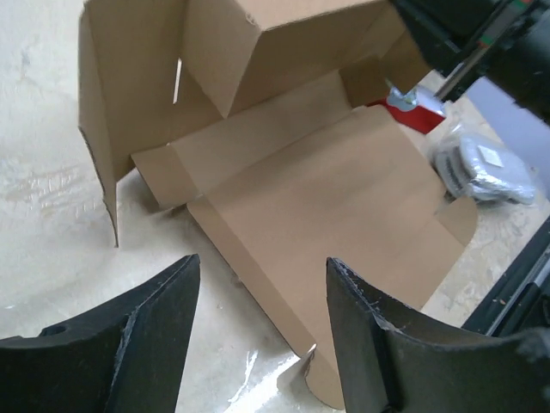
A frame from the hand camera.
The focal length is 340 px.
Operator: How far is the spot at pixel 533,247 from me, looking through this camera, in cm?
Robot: Maybe 53.1 cm.
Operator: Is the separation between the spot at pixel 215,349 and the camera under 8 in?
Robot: nope
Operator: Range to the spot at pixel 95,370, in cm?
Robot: Roughly 6.3 cm from the viewpoint.
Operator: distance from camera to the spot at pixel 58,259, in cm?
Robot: It's 25.9 cm away.
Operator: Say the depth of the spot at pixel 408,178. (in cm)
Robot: 46.5 cm, roughly.
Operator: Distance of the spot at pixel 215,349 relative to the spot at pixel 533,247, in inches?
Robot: ~20.8 in
